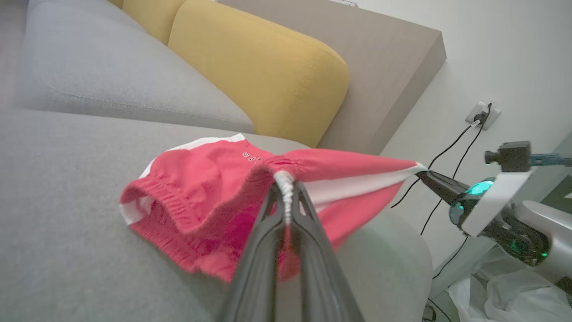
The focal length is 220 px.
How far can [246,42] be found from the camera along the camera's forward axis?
857mm

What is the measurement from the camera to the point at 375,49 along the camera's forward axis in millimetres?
848

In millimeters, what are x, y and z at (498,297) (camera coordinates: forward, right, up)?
(417, 432, -257)

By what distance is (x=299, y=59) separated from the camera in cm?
71.9

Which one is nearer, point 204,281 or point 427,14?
point 204,281

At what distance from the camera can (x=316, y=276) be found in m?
0.061

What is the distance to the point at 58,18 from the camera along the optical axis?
70.2 centimetres

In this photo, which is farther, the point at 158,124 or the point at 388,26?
the point at 388,26

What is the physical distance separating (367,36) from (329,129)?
40.0cm

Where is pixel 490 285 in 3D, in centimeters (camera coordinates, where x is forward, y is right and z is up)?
(43.2, 42.6, -24.0)

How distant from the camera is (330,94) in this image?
83.2cm

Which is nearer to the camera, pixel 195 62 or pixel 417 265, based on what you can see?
pixel 417 265

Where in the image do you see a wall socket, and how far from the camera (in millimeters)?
(480, 117), 762 millimeters

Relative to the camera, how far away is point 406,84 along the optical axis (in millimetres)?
789

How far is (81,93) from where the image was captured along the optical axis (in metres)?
0.411

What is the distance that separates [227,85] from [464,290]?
3.303ft

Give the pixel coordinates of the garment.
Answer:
[201,192]

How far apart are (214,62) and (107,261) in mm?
1024

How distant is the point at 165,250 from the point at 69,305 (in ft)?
0.199
